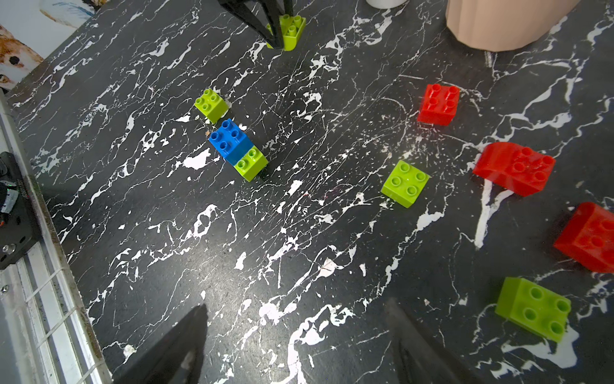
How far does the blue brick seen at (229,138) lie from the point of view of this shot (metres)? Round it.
0.22m.
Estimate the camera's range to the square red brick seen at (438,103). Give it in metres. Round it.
0.23m.
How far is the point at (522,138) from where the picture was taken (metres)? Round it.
0.22m.
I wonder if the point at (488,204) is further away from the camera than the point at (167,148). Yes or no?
No.
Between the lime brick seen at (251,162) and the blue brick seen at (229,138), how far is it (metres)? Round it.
0.03m.
